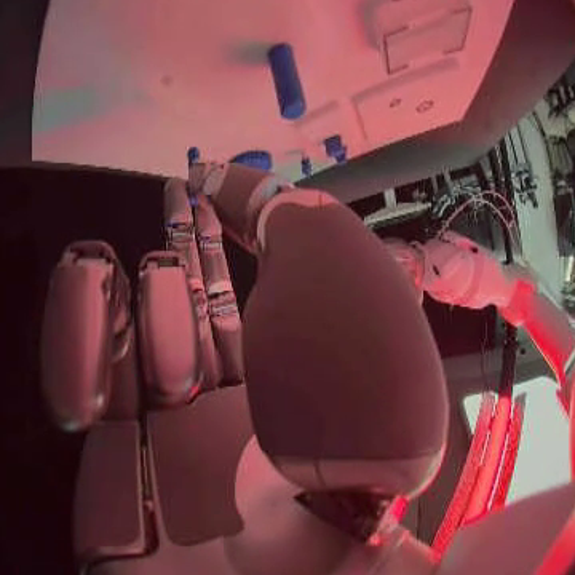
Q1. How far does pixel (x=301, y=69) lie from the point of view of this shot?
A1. 13.1 cm.

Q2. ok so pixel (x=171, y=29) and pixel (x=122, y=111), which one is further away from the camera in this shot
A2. Pixel (x=122, y=111).

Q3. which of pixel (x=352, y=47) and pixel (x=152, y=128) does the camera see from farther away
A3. Pixel (x=152, y=128).

